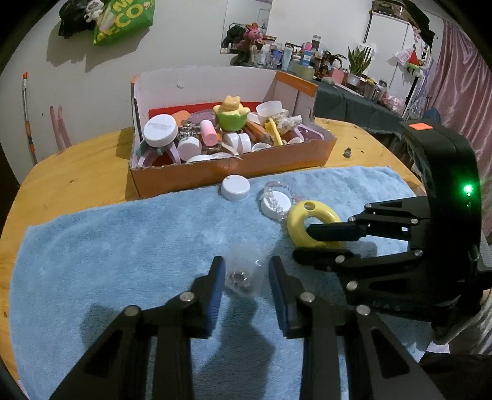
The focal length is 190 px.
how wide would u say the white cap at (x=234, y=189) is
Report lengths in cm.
3.0 cm

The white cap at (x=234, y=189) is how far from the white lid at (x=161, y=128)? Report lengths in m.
0.105 m

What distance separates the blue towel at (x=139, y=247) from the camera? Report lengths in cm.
15.3 cm

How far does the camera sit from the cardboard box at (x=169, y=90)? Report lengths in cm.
26.6 cm

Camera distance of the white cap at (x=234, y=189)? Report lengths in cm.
19.7 cm

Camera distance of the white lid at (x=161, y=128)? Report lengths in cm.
17.1 cm

